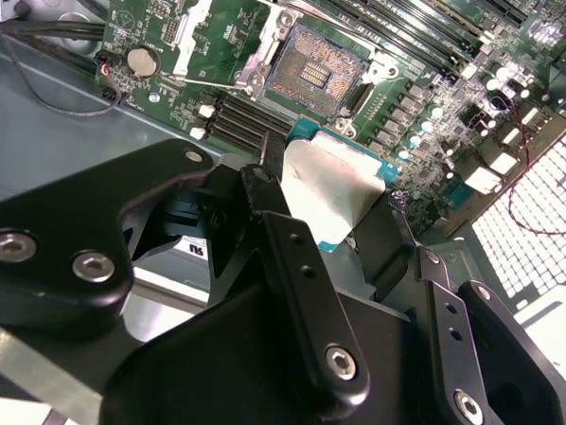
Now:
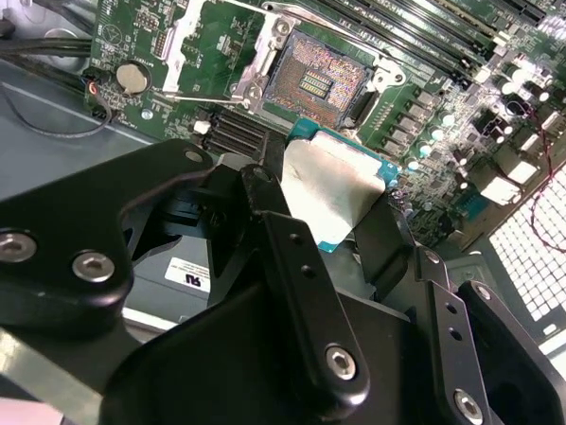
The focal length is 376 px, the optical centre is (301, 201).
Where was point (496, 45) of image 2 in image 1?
[482, 44]
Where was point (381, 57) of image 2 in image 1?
[377, 50]
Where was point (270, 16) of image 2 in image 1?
[275, 8]
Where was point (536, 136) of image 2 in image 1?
[517, 131]
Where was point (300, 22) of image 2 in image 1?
[302, 15]
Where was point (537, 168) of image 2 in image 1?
[517, 160]
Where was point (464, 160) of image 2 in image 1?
[450, 151]
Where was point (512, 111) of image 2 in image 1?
[496, 106]
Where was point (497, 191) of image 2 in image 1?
[480, 181]
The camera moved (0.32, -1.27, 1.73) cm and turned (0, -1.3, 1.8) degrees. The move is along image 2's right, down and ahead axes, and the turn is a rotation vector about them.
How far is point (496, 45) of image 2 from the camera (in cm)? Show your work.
Same point in image 1: (482, 44)
Lens distortion: small
Corrected for the turn = (482, 44) rotated by (0, 1.3, -1.8) degrees = (488, 36)
Disparity in y = 36 - 45 = -9 px, too small to triangulate
Depth by eye ≈ 23.1 cm
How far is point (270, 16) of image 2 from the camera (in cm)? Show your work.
Same point in image 1: (275, 8)
Lens distortion: small
Corrected for the turn = (275, 8) rotated by (0, 1.3, -1.8) degrees = (278, 9)
Disparity in x = 278 - 270 = 8 px, too small to triangulate
Depth by eye ≈ 22.4 cm
